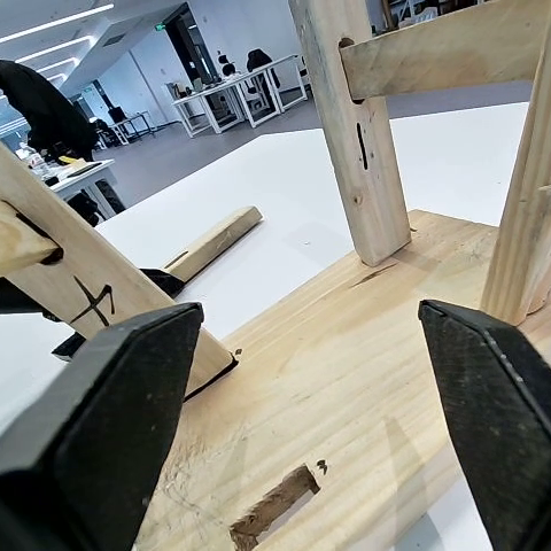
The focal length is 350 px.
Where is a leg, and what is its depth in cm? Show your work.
Pixel: (356, 129)
Edge pixels: (325, 134), (387, 119)
Apparent span = √((387 − 325)² + (134 − 119)²) = 64 px
True span ≈ 3.5 cm
Depth = focal length × true span ÷ apparent span = 350 × 3.5 ÷ 64 = 19.1 cm
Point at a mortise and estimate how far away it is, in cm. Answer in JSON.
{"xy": [297, 482], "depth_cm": 13.6}
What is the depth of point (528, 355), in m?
0.065
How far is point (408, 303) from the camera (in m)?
0.188
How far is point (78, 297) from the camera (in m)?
0.164
